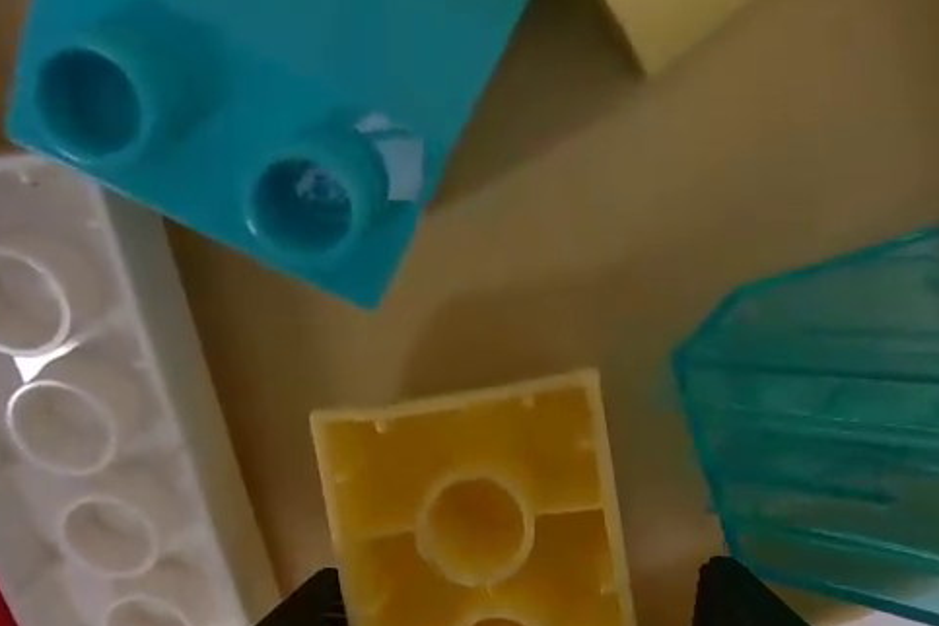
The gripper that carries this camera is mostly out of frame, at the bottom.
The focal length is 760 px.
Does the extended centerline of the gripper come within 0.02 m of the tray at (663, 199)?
no
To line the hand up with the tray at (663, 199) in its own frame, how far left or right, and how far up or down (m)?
0.016 right, 0.048 up
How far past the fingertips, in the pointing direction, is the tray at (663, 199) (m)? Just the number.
0.016
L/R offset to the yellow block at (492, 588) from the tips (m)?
0.004 left
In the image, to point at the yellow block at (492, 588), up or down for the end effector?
up
